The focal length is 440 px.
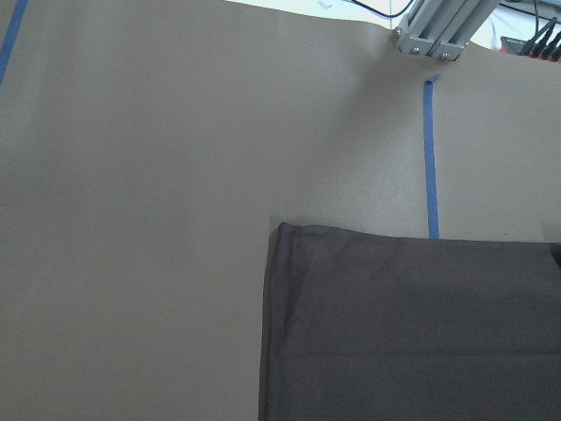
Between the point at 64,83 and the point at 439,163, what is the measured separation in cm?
35.5

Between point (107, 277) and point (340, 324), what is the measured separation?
19.0 centimetres

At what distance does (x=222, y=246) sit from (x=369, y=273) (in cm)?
12.8

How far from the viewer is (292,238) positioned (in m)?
0.378

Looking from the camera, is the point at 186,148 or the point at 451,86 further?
the point at 451,86

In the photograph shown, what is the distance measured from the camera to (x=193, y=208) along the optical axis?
0.374m

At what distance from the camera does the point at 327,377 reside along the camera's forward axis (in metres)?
0.343

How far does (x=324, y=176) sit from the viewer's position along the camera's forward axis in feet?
1.323

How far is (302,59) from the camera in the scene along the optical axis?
1.450 ft

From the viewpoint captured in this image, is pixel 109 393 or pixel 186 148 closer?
pixel 109 393

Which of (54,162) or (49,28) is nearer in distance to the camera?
(54,162)

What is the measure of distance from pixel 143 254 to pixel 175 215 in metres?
0.041

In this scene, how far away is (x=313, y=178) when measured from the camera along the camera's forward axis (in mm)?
401

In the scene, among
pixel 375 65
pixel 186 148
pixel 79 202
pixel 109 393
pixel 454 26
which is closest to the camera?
pixel 109 393

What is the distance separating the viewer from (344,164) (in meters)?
0.411

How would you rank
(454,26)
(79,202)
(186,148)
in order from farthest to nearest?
(454,26)
(186,148)
(79,202)

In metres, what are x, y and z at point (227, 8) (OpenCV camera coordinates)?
(-0.053, -0.204, 0.447)

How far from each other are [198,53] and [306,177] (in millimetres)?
161

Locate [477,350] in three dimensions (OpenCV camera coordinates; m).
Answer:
(0.168, 0.120, 0.370)

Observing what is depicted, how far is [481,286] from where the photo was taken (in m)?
0.391

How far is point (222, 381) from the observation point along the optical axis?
1.090 feet

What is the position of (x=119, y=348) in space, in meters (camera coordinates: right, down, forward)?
(-0.120, 0.103, 0.329)

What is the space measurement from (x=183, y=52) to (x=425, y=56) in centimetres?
25.2
